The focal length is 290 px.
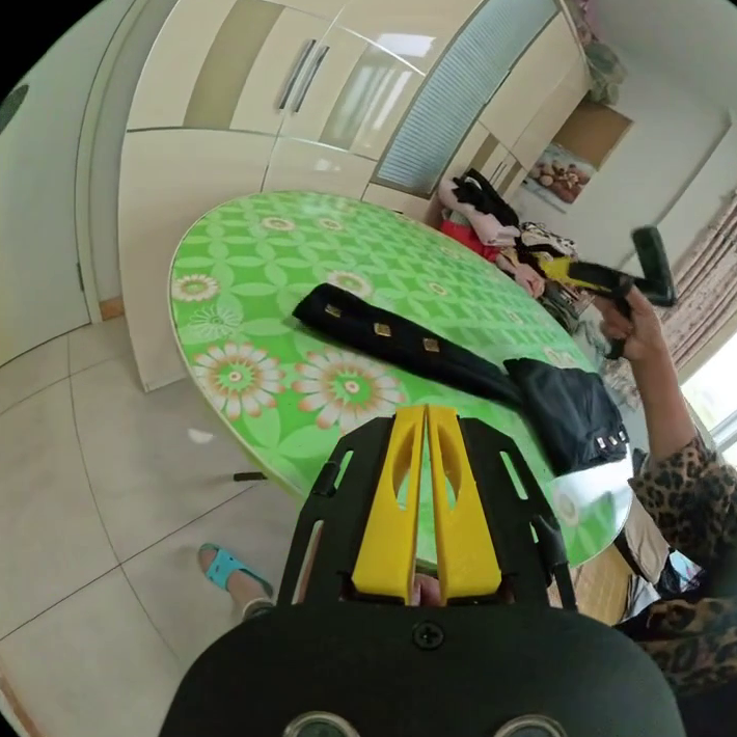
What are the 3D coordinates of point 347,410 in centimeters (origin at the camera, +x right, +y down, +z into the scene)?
(-2.1, 4.0, 27.9)

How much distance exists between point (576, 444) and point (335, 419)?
0.344 metres

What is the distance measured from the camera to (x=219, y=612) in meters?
0.664

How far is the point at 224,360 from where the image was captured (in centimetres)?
26.7

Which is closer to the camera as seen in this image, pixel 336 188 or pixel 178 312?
pixel 178 312

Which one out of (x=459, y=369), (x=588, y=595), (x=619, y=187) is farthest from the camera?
(x=619, y=187)

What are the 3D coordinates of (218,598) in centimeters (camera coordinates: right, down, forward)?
(-52.4, 70.4, 69.8)

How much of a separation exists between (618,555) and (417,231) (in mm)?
1312

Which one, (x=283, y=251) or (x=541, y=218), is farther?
(x=541, y=218)

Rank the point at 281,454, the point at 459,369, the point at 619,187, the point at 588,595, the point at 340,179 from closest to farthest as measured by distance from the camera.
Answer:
the point at 281,454 < the point at 459,369 < the point at 588,595 < the point at 340,179 < the point at 619,187

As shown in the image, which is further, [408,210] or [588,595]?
[408,210]

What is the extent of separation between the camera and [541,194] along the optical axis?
6.014 feet

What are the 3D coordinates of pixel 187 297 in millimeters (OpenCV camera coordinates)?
(-210, -87, 306)

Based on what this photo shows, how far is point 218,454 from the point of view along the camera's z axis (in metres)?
1.046

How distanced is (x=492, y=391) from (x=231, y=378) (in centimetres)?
31.8

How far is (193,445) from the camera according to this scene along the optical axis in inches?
40.42

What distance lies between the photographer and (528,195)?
1894mm

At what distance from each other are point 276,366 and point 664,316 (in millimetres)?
2187

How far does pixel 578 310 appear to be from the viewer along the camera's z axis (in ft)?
5.867

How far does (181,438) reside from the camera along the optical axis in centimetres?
102.4

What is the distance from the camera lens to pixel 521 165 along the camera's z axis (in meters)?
1.540

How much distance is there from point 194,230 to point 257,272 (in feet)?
0.542

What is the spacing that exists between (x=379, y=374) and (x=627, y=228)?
2.352 m
